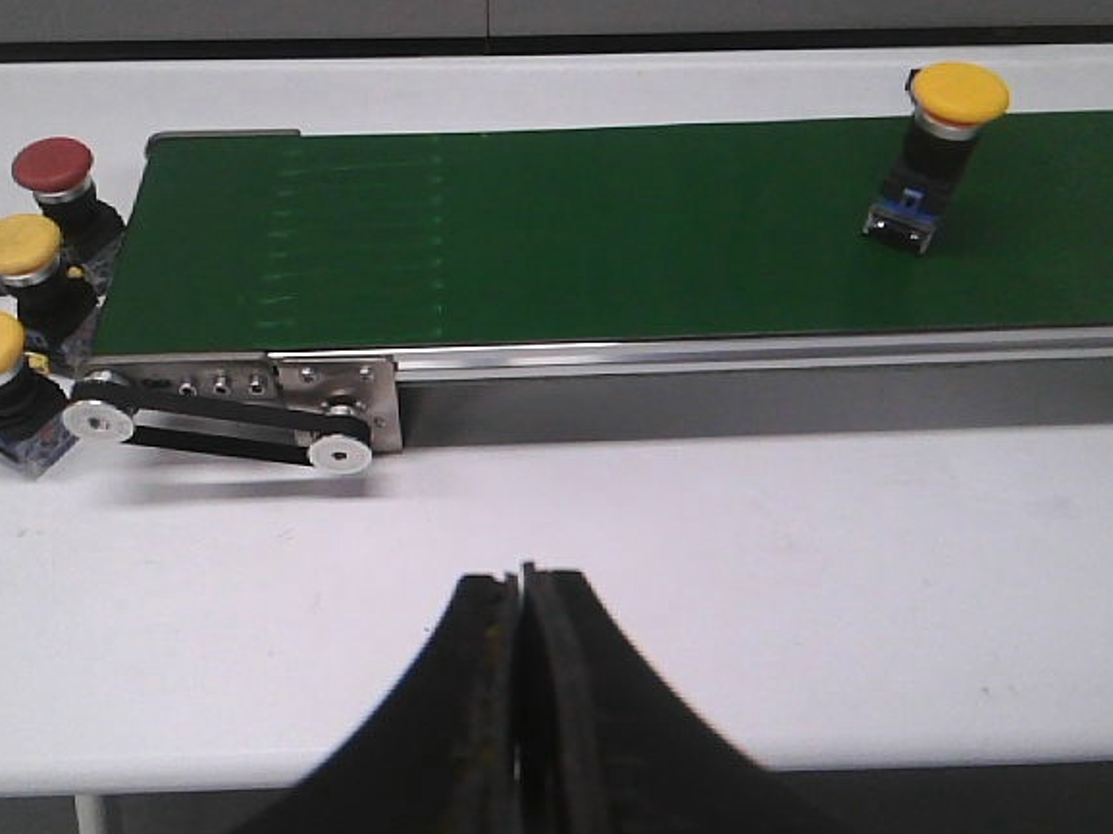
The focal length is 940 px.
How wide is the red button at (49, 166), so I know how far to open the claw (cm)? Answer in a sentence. Width-wise, the red button at (49, 166) comes in at 4 cm.
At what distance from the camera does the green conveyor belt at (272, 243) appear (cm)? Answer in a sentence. The green conveyor belt at (272, 243) is at a depth of 44 cm.
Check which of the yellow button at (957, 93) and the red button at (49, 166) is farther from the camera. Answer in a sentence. Ranking the yellow button at (957, 93) and the red button at (49, 166) by depth, the farther comes out as the red button.
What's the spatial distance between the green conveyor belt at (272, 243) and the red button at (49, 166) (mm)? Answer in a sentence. A straight line from the green conveyor belt at (272, 243) to the red button at (49, 166) would be 125 mm long.
